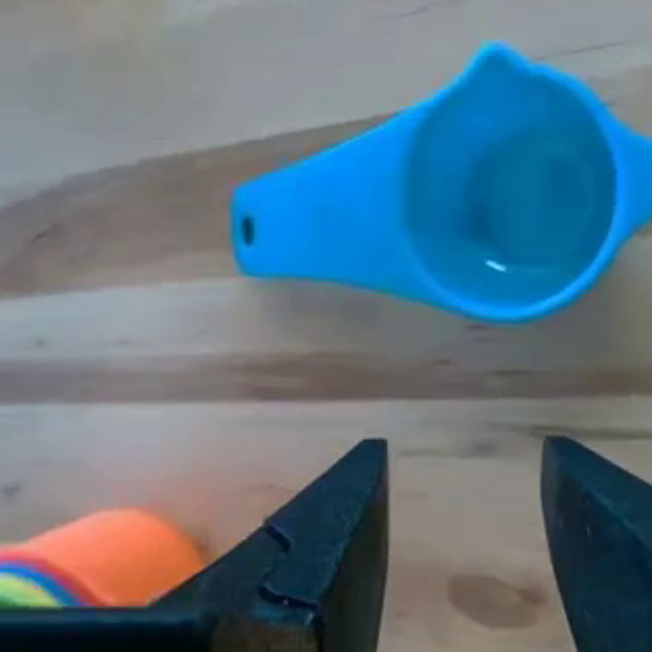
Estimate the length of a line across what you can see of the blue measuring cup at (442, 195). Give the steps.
Real span ~ 6.0 cm
Edges: (398, 116), (513, 319)
Span in the image = sqrt((513 - 398)**2 + (319 - 116)**2) = 233 px
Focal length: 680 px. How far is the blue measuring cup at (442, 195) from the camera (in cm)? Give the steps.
Depth = focal length * real span / span in the image = 680 * 6.0 / 233 = 17.5 cm
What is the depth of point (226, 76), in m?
0.22
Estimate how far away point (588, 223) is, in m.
0.17
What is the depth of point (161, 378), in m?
0.25
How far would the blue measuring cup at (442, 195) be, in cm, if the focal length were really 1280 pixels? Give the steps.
Depth = focal length * real span / span in the image = 1280 * 6.0 / 233 = 33.0 cm
